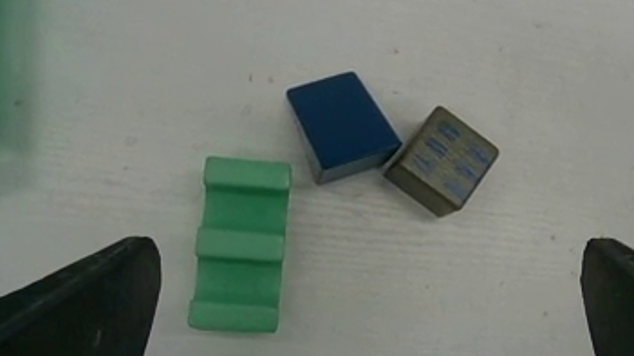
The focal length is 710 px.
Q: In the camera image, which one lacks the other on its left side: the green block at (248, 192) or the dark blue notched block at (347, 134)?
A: the green block
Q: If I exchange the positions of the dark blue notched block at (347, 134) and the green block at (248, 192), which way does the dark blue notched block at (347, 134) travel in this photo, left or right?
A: left
